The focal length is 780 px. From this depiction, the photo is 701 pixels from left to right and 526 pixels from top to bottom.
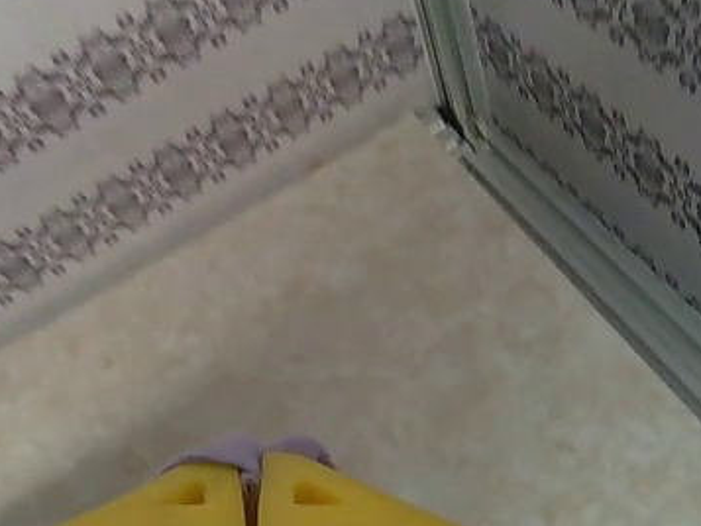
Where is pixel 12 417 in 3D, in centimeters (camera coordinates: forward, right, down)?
(68.1, -30.8, 14.2)

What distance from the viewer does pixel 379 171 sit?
0.734m

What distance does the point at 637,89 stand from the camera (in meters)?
0.523

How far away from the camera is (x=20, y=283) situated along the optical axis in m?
0.705

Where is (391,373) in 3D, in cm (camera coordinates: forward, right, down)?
(61.2, 3.0, 8.4)

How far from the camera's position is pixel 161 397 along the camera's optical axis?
653mm

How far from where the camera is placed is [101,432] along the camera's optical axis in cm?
64.8

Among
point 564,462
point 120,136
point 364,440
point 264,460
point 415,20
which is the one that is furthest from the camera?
point 415,20

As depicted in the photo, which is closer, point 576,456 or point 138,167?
point 576,456

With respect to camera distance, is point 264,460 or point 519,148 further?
point 519,148

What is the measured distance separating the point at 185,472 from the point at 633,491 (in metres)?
0.494

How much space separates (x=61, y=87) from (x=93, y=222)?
0.483ft

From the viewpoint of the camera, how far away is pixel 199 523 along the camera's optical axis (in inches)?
2.93

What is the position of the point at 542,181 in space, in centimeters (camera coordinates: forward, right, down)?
(70.3, 16.6, -7.3)

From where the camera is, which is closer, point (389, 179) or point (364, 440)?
point (364, 440)

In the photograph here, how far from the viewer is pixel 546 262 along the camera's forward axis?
2.078 ft

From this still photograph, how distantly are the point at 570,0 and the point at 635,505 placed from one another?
12.92 inches

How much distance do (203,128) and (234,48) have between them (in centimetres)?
8.2

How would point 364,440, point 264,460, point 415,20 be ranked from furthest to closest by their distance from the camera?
1. point 415,20
2. point 364,440
3. point 264,460

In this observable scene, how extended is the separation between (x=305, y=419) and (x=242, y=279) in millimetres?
155

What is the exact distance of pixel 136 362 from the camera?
0.680 meters

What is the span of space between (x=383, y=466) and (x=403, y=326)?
11.4 cm

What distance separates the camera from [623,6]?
48.3 cm
